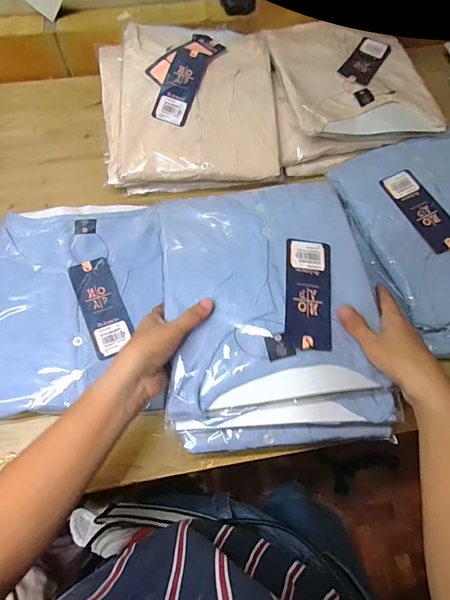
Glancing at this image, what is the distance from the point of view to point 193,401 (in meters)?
0.330

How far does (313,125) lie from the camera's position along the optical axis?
0.468 metres

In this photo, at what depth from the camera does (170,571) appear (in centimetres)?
28.1

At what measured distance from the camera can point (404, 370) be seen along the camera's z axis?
310 millimetres

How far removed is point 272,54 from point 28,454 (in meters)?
0.579

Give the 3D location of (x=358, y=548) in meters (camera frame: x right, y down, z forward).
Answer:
(0.389, 0.721, 1.074)

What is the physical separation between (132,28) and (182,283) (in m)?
0.421

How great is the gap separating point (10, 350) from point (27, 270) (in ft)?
0.339

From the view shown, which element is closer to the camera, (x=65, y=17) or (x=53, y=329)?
(x=53, y=329)

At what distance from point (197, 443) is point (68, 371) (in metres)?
0.155

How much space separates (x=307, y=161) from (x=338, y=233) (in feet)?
0.530

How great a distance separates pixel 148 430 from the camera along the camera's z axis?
0.390 m

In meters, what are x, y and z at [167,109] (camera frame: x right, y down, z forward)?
(-0.076, -0.251, 0.486)

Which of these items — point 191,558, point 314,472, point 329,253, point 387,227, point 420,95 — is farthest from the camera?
point 314,472

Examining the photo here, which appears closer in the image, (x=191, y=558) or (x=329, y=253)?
(x=191, y=558)

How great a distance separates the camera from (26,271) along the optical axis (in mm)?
445

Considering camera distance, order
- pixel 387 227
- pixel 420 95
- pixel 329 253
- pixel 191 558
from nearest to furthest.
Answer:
pixel 191 558 → pixel 329 253 → pixel 387 227 → pixel 420 95

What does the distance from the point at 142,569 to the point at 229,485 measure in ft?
2.978

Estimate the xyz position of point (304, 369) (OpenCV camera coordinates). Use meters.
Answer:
(0.072, 0.063, 0.332)

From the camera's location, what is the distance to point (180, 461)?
38.4cm

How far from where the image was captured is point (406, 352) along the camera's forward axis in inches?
12.42

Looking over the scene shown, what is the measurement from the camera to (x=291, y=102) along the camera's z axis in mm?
493

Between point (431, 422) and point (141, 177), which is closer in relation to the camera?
point (431, 422)
